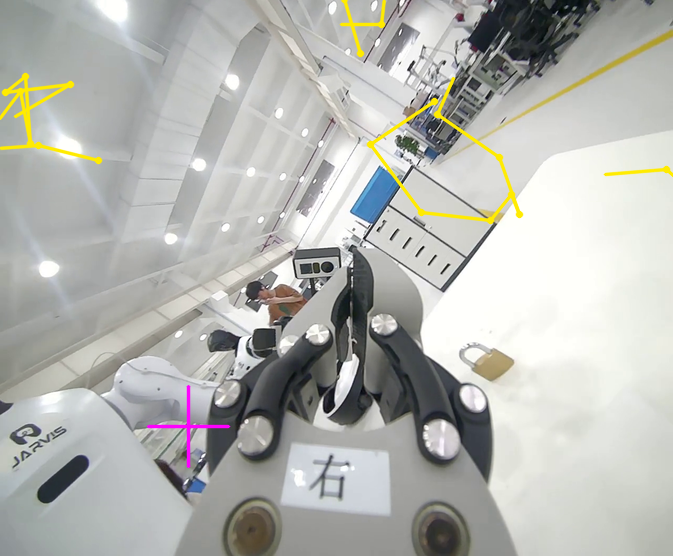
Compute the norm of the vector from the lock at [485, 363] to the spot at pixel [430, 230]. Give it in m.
~2.10 m
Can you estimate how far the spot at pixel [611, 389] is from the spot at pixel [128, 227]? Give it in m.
~4.52 m
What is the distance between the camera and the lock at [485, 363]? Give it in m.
~0.33 m
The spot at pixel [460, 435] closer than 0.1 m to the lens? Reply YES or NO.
YES
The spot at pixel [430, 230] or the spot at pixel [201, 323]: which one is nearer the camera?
the spot at pixel [430, 230]
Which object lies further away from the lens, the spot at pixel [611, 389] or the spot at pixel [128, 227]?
the spot at pixel [128, 227]
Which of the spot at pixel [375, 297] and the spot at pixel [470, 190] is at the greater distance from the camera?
the spot at pixel [470, 190]
